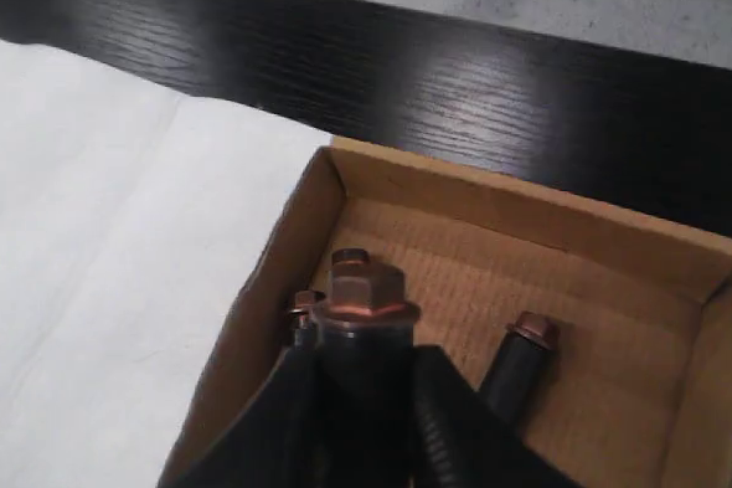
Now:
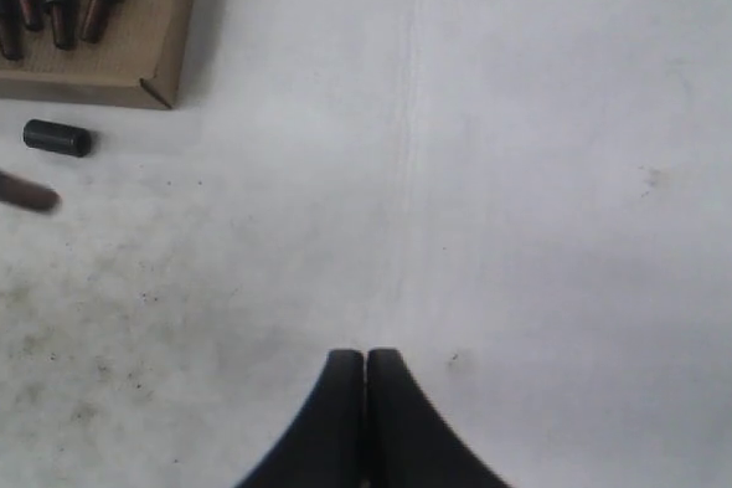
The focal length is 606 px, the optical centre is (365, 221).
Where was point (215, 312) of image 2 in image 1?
out of view
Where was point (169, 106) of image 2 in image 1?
out of view
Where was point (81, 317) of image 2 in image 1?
out of view
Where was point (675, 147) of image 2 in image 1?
out of view
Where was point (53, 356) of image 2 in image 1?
out of view
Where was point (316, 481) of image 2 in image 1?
on the gripper
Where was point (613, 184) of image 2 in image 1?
out of view
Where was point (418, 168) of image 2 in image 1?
out of view
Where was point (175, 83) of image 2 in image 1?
out of view
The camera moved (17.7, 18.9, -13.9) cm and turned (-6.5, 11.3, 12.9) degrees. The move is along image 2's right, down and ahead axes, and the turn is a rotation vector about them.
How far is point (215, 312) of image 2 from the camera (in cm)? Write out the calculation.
In image 1: out of view, so can't triangulate
Depth ≈ 34.9 cm
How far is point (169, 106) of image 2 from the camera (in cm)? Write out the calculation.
In image 1: out of view, so can't triangulate
Depth ≈ 37.3 cm
